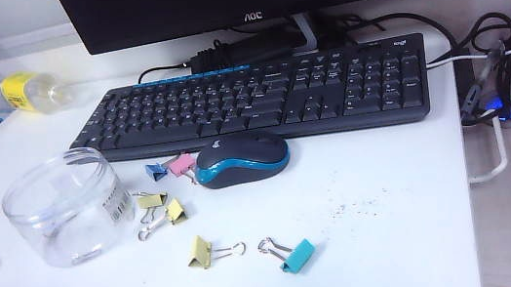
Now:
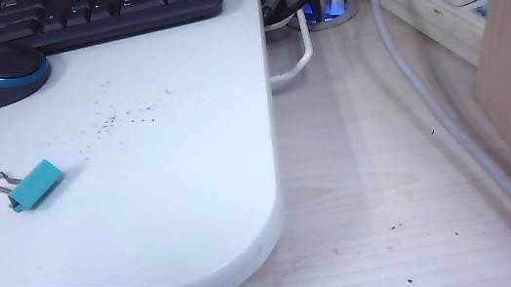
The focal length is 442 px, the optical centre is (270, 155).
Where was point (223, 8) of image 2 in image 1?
[428, 115]
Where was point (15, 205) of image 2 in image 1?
[285, 267]
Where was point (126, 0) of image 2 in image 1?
[349, 104]
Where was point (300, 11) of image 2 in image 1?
[496, 118]
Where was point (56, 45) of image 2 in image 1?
[294, 133]
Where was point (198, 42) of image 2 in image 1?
[406, 145]
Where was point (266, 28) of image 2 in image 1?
[462, 130]
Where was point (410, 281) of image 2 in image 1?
out of view
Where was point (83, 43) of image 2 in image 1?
[312, 133]
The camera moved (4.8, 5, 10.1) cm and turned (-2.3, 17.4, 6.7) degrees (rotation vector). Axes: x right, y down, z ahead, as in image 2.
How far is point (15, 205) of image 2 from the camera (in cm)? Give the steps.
Same point in image 1: (285, 267)
Lens distortion: small
With the camera's turn undone = (285, 267) rotated by (2.3, -17.4, -6.7) degrees = (161, 257)
Disparity in x = 161 − 15 = 146 px
Pixels from centre = 161 − 270 = -109 px
Depth = (focal length × move right − pixels from centre × move ahead) ÷ disparity = (442 × 4.8 − (-109) × 10.1) ÷ 146 = (2121.6 − (-1100.9)) ÷ 146 = 3222.5 ÷ 146 = 22.1 cm
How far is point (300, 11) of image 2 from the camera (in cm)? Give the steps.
Same point in image 1: (496, 118)
Lens distortion: small
With the camera's turn undone = (496, 118) rotated by (2.3, -17.4, -6.7) degrees = (340, 88)
Disparity in y = 88 − 11 = 77 px
Pixels from centre = 88 − 155 = -67 px
Depth = (focal length × move down − pixels from centre × move ahead) ÷ disparity = (442 × 5 − (-67) × 10.1) ÷ 77 = (2210 − (-676.7)) ÷ 77 = 2886.7 ÷ 77 = 37.5 cm
